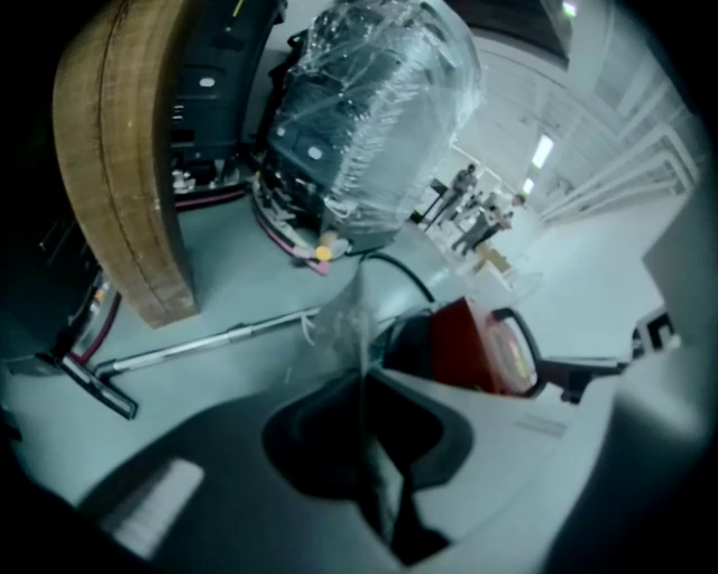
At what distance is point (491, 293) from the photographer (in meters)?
2.055

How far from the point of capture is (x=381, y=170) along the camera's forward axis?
1.618ft

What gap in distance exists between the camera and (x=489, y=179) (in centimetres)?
407.6

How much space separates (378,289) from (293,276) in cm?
39.4

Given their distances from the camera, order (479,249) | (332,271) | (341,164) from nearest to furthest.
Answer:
1. (341,164)
2. (332,271)
3. (479,249)

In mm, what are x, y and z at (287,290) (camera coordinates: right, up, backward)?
(-249, -16, -562)

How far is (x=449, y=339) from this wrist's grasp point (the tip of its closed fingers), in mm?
114

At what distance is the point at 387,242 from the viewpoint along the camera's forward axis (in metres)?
1.015

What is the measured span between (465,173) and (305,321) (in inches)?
161.34

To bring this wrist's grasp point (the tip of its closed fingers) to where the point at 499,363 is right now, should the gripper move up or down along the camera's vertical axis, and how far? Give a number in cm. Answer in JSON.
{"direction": "down", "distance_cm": 3.0}

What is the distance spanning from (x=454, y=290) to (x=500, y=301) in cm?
139.3

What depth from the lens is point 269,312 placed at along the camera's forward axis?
0.486 metres

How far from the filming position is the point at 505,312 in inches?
8.17

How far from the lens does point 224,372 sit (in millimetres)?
328

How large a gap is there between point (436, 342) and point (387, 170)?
1.824 feet

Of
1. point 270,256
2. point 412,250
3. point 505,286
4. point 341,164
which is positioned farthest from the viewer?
point 505,286

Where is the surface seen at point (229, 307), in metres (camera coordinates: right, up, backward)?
(-0.386, -0.064, -0.429)

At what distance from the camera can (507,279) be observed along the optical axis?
7.356 feet

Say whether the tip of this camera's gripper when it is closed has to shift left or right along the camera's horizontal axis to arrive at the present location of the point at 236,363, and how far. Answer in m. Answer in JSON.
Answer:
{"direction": "left", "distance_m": 0.324}

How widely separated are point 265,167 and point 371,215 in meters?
0.560

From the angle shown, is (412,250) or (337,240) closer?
(337,240)

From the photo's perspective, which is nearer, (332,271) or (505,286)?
(332,271)

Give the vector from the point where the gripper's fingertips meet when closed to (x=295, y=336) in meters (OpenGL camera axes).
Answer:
(-0.199, -0.098, -0.368)

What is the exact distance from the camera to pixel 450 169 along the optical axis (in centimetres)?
441.1

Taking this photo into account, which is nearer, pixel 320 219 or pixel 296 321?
pixel 296 321

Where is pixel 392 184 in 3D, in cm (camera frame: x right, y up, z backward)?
(12.1, 38.1, -57.0)

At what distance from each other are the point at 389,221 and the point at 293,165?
49.2 cm
